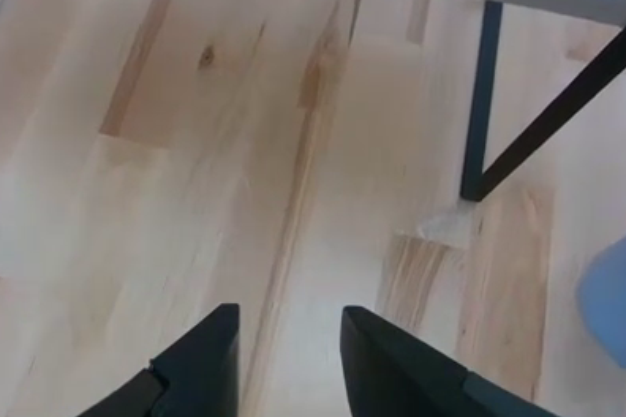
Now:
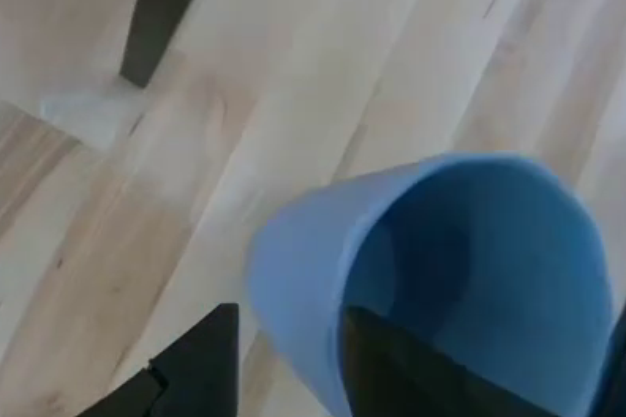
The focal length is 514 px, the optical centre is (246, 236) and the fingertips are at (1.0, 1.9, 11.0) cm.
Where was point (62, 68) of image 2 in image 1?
[423, 204]
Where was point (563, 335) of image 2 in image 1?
out of view
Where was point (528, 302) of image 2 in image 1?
out of view
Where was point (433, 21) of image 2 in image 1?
out of view
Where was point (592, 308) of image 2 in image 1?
out of view
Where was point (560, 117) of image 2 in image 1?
out of view
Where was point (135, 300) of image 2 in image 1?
[524, 346]
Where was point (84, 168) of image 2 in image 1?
[458, 262]
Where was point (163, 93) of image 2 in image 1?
[492, 201]
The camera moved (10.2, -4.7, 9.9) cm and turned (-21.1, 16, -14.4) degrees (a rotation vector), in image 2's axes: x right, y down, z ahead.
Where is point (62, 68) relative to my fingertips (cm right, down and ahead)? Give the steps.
In image 1: (423, 204)
Lens distortion: small
Without the rotation = (423, 204) rotated by (21.1, -16, 14.4) degrees = (307, 39)
Shift in x = 307 − 62 = 245 px
Pixels from centre = 307 − 246 = 61 px
Depth = (focal length × move right − pixels from centre × move ahead) ÷ shift = (514 × 10.2 − 61 × 9.9) ÷ 245 = (5242.8 − 603.9) ÷ 245 = 4638.9 ÷ 245 = 18.9 cm
Right of the camera = (x − centre x) × depth ÷ focal length = (62 − 246) × 18.9 ÷ 514 = -6.8 cm
Down from the camera = (y − centre y) × depth ÷ focal length = (68 − 236) × 18.9 ÷ 514 = -6.2 cm
From the fingertips = (right, down, depth) − fingertips = (-6.8, -6.2, 18.9) − (1.0, 1.9, 11.0) = (-7.8, -8.1, 7.9) cm
Between the fingers? no
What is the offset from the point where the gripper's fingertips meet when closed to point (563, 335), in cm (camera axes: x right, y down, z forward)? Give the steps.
In image 1: out of view, so can't triangulate
Depth by eye ≈ 13.8 cm
Right of the camera = (x − centre x) × depth ÷ focal length = (563 − 246) × 13.8 ÷ 514 = 8.5 cm
Down from the camera = (y − centre y) × depth ÷ focal length = (335 − 236) × 13.8 ÷ 514 = 2.7 cm
From the fingertips = (right, down, depth) − fingertips = (8.5, 2.7, 13.8) − (1.0, 1.9, 11.0) = (7.5, 0.8, 2.8) cm
Between the fingers? no
